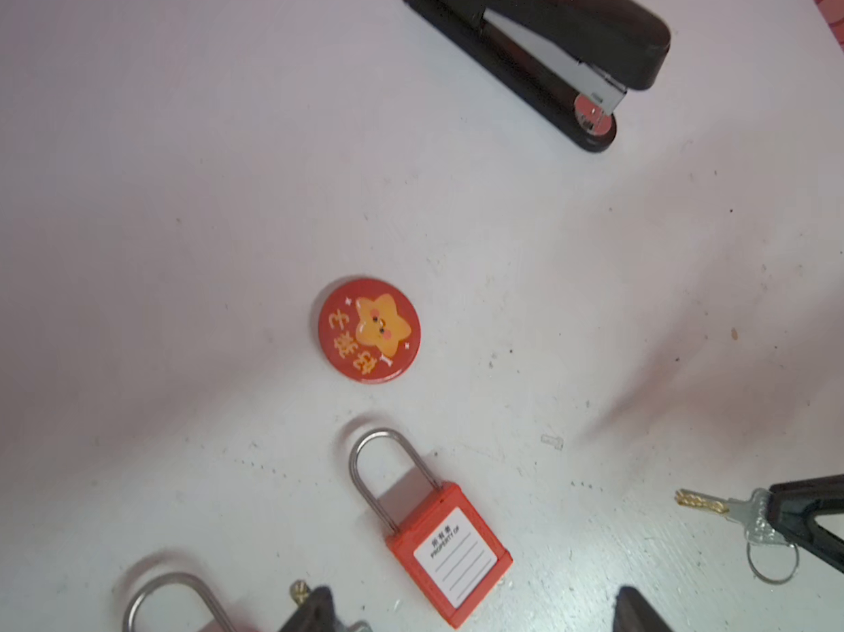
Q1. Would shoving the black stapler rightward bring it closer to the middle of the picture?
A1. No

Q2. Which direction would be a mistaken instruction for sliding from the black stapler over to the round red badge in this image, right or left?
A2. Right

